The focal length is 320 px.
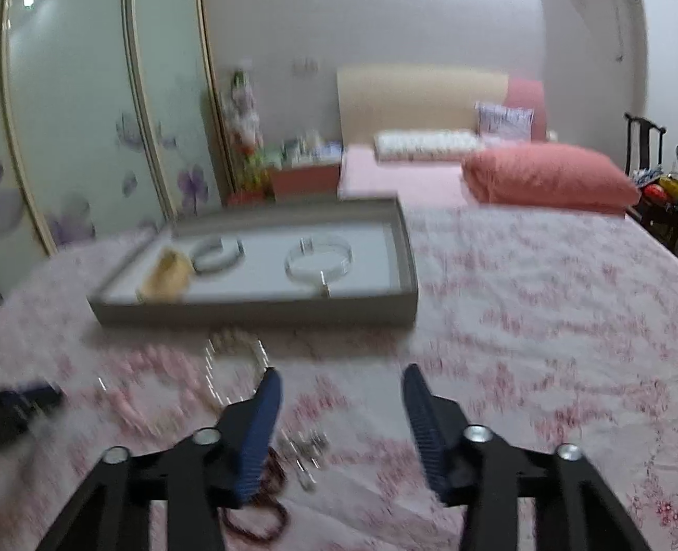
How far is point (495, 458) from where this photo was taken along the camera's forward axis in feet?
0.192

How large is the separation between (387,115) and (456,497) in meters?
2.194

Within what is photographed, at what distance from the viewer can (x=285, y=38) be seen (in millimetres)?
1722

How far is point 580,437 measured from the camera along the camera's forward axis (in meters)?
0.135

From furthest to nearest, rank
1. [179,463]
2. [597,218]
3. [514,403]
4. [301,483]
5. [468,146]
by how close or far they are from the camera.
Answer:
[468,146]
[597,218]
[514,403]
[301,483]
[179,463]

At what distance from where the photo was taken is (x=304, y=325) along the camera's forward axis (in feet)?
0.795

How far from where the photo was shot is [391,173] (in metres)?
1.552

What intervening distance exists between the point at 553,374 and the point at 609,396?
49mm

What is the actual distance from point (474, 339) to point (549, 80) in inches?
98.78

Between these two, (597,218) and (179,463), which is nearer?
(179,463)

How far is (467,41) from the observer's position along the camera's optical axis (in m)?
1.619

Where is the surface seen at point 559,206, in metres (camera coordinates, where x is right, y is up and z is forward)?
(0.793, 0.262, 0.948)

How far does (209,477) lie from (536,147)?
4.673ft

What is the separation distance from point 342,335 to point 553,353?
16.3 cm

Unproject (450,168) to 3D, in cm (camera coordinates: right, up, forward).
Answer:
(57.8, 56.3, 155.2)

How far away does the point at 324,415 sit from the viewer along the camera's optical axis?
18.2cm

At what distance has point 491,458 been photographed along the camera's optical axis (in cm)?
5.8

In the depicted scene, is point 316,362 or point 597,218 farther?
point 597,218

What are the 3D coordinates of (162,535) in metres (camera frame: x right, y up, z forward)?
(-0.099, -0.141, 0.113)

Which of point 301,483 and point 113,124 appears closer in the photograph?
point 301,483

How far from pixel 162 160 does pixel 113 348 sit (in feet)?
5.104

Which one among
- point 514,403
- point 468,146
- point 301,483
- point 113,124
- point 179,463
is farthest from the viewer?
point 468,146

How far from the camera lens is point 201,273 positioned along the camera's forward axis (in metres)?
0.334
